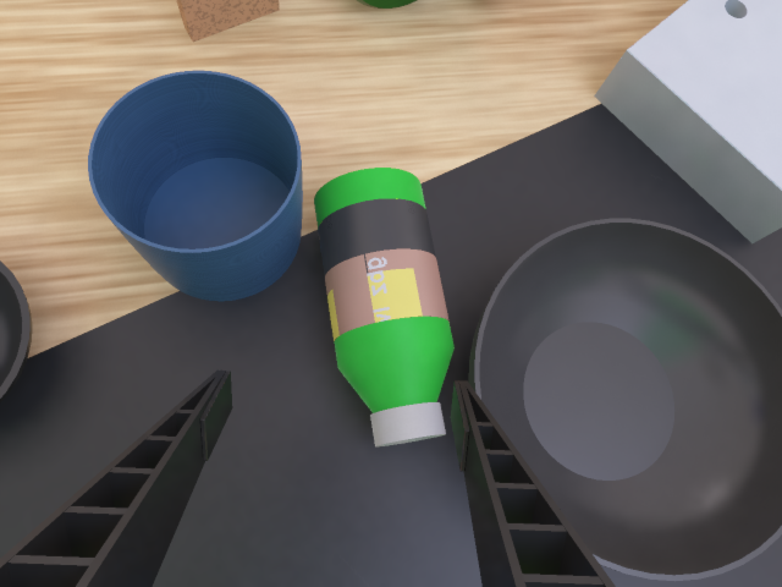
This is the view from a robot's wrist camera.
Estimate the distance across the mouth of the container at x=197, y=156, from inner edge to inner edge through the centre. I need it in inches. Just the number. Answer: 3
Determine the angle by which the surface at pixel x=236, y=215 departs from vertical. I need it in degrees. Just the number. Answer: 90
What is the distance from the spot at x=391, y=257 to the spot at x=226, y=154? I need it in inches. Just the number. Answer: 4
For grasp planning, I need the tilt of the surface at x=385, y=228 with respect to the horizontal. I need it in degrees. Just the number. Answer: 2
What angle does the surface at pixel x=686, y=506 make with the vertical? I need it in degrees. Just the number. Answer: 52
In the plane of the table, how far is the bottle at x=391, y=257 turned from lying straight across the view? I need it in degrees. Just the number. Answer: 80
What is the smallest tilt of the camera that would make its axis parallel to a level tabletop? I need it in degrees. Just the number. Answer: 71
